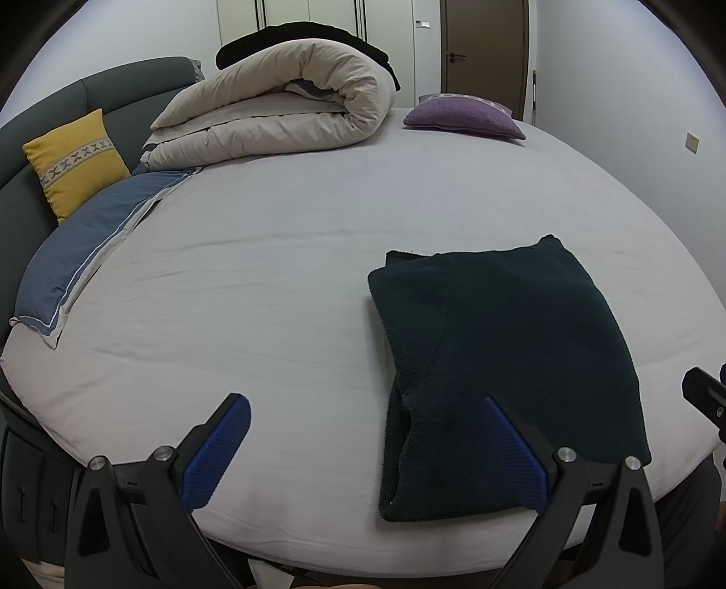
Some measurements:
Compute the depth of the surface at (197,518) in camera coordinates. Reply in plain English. Measured from the camera, the surface at (197,518) is 14.8 cm away.
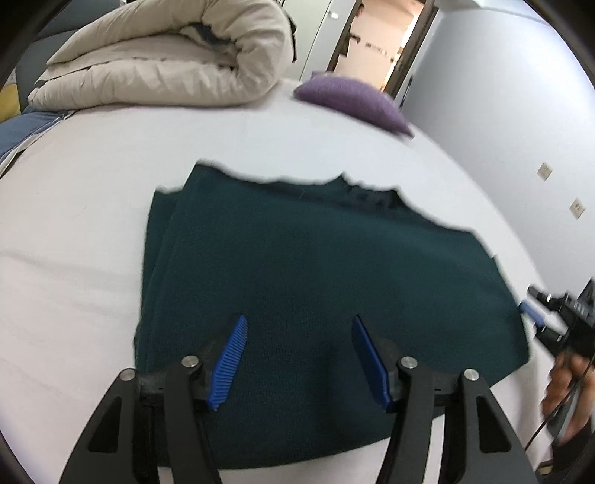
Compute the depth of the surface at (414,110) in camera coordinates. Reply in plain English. Measured from the camera, the surface at (414,110) is 200.4 cm away.
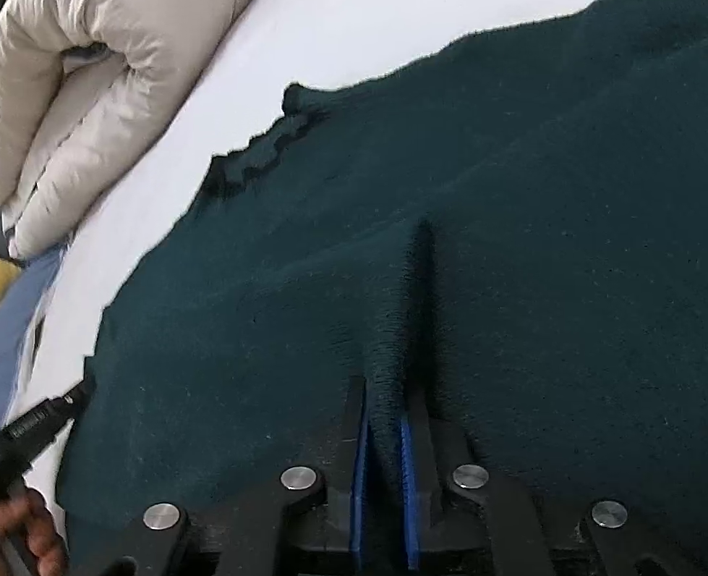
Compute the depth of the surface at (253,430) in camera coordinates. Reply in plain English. Measured from the camera, the surface at (253,430) is 15.7 cm away.
